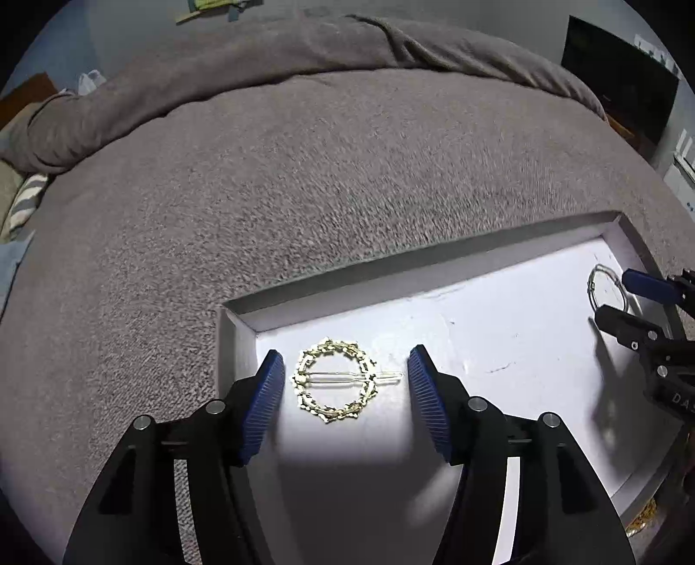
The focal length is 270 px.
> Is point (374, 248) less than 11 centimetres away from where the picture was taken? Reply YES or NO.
NO.
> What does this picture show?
A robot gripper is held over a gold ring-shaped hair clip in a shallow open box on a soft, blanket-like surface, with another gripper holding a thin metal ring at the right.
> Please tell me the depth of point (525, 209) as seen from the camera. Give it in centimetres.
17.7
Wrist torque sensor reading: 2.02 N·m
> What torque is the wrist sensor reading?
The wrist torque sensor reads 2.02 N·m.
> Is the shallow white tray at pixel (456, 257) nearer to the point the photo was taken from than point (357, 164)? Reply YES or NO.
YES.
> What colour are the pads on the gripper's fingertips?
Dark blue
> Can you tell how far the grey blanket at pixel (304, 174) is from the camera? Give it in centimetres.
20.6
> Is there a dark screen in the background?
Yes, there is a dark screen in the background.
